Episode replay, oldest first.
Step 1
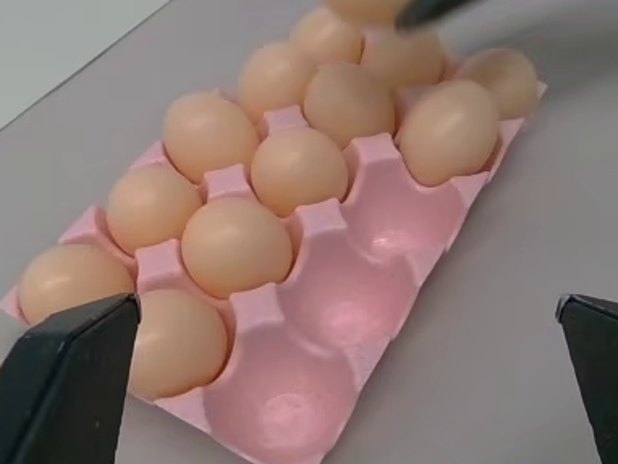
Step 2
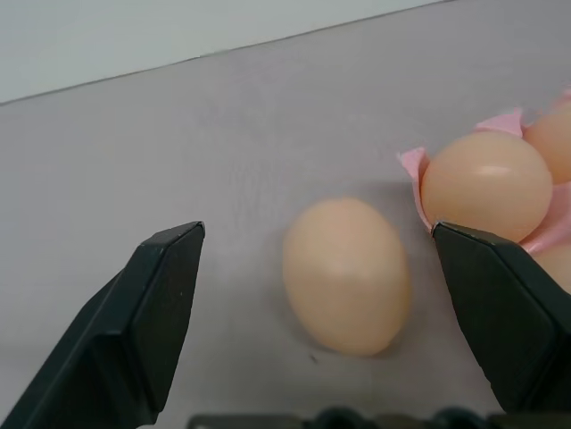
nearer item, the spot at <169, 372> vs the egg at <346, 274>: The spot at <169, 372>
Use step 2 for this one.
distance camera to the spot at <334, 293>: 9cm
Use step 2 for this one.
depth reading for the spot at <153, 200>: 14cm
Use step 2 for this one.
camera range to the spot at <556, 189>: 12cm
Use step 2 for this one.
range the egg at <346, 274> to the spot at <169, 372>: 5cm
